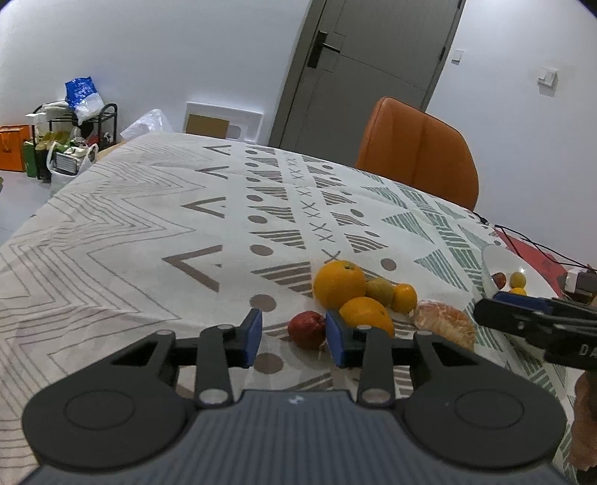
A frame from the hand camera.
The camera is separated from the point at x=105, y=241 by 18.3 centimetres.
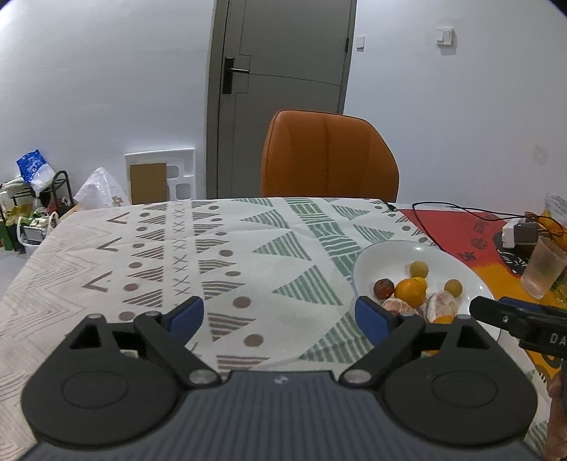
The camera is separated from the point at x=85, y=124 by 122.1 centimetres.
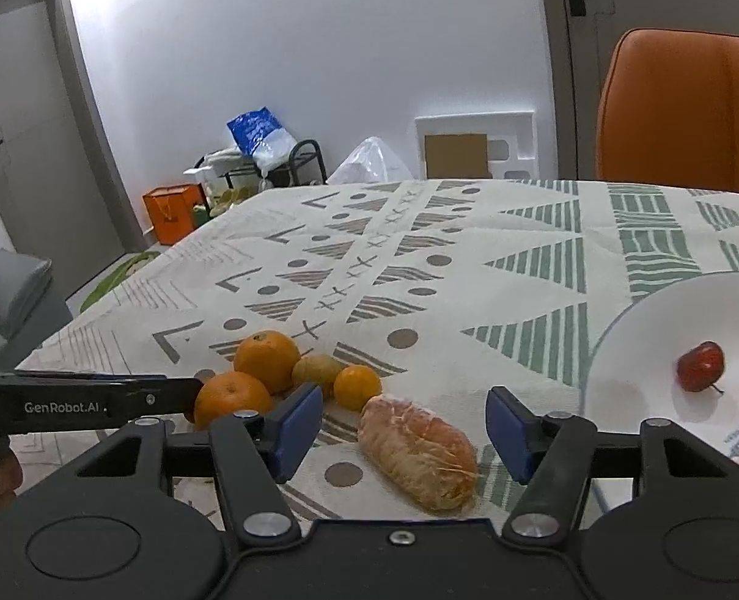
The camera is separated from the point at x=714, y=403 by 17.4 centimetres.
